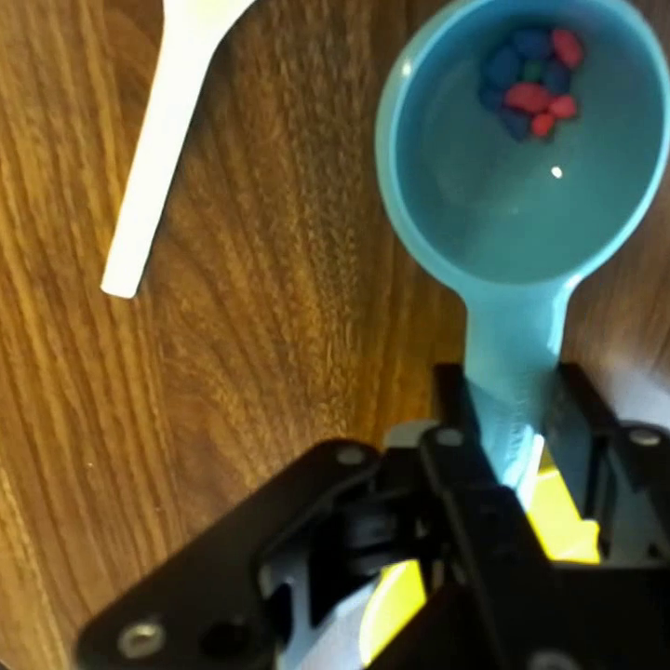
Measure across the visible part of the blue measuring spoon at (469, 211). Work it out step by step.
Actual span ≈ 5.4 cm
Edges: (376, 173), (601, 265)
Span in the image = √((601 - 376)² + (265 - 173)²) = 243 px
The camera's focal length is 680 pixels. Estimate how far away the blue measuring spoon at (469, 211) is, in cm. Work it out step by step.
Depth = focal length × actual span / span in the image = 680 × 5.4 / 243 = 15.1 cm
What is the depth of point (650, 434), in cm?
12.8
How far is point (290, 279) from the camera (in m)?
0.249
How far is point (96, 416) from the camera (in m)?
0.267
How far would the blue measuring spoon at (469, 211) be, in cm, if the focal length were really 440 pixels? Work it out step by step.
Depth = focal length × actual span / span in the image = 440 × 5.4 / 243 = 9.8 cm
